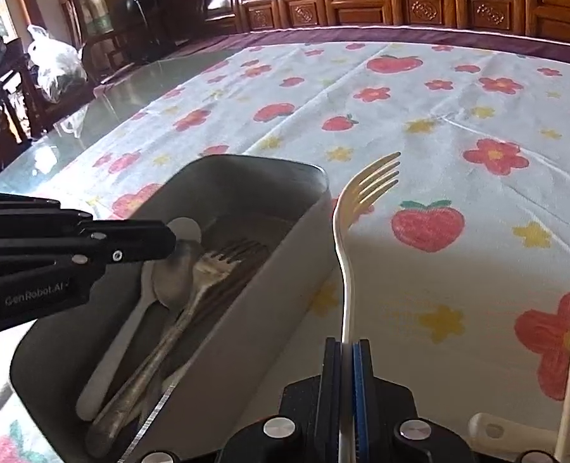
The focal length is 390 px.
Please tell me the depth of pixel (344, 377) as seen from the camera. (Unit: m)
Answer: 0.105 m
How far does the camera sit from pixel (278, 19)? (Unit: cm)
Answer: 142.5 cm
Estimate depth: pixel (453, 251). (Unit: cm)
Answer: 22.5 cm
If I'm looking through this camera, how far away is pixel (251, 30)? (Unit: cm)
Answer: 153.7 cm
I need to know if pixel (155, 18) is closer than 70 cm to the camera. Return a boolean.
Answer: False
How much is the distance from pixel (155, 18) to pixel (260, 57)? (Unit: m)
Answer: 1.359 m
